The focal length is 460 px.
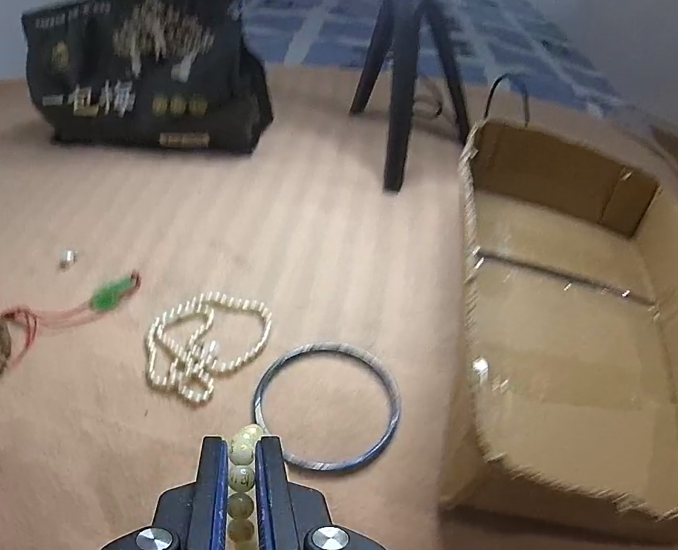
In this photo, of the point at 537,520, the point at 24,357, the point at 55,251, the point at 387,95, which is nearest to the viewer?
the point at 537,520

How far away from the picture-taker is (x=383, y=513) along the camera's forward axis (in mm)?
182

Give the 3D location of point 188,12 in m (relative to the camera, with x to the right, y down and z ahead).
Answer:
(-0.105, -0.212, 0.304)

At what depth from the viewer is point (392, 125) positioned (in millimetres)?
344

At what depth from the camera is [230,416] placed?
209 millimetres

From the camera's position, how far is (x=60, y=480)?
17.4cm

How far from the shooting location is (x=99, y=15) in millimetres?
311

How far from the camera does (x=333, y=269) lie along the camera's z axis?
284 mm

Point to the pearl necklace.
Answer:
[204, 346]

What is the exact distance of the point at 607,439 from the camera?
0.205 meters

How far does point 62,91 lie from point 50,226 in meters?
0.156

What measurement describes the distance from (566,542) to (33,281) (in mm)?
358

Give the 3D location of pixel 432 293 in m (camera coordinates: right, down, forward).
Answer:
(0.057, 0.010, 0.276)

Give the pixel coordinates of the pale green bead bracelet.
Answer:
(242,477)

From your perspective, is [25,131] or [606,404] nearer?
[606,404]

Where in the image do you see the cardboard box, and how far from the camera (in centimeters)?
(606, 254), 31.0 centimeters

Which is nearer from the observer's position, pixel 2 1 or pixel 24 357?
pixel 24 357

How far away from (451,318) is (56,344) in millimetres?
234

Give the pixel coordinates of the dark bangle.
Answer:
(328,407)

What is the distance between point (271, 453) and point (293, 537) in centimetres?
3.4

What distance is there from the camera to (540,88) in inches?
23.07
